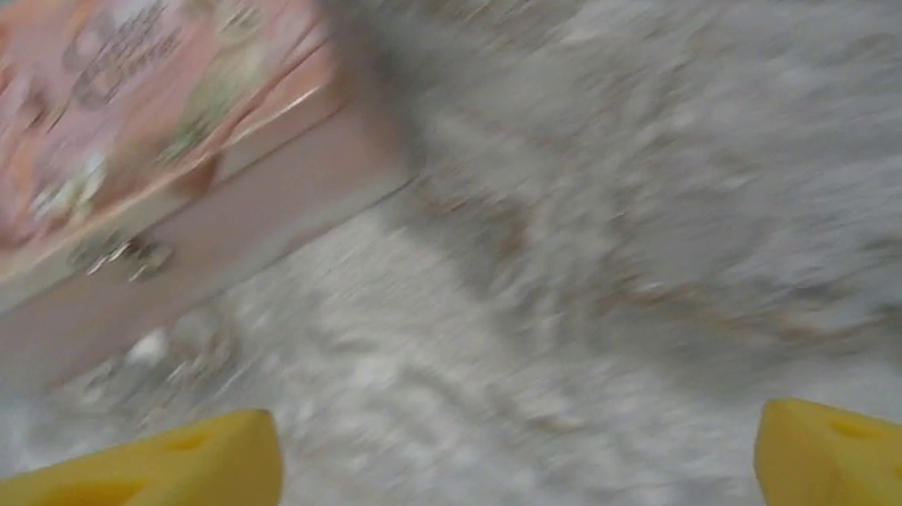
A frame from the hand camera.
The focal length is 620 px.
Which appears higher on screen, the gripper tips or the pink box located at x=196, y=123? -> the pink box located at x=196, y=123
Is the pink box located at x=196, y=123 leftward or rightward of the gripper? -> left
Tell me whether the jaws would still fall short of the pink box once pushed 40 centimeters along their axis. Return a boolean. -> false
